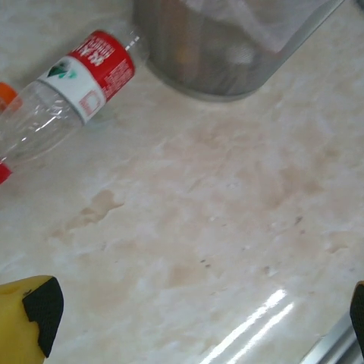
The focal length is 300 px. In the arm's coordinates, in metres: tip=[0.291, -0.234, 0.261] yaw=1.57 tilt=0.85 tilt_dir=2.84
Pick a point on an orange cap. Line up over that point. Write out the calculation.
Orange cap: pixel (1, 95)
Where the gripper would land: (133, 291)
Offset right in the picture ≈ -0.152 m
Offset up in the picture ≈ 0.186 m
Picture right, in the arm's axes = (cos(yaw), sin(yaw)) = (cos(1.57), sin(1.57)) = (0.001, 1.000)
Picture up, in the arm's axes = (-sin(yaw), cos(yaw)) = (-1.000, 0.001)
Move = offset right · picture right + offset up · picture up = -0.152 · (0.001, 1.000) + 0.186 · (-1.000, 0.001) = (-0.186, -0.152) m
New position = tip + move = (0.291, -0.234) + (-0.186, -0.152) = (0.105, -0.386) m
Distance to move = √((-0.186)² + (-0.152)²) = 0.240 m
Lined up before the move (within 0.02 m)? 0.240 ≥ 0.02, so no
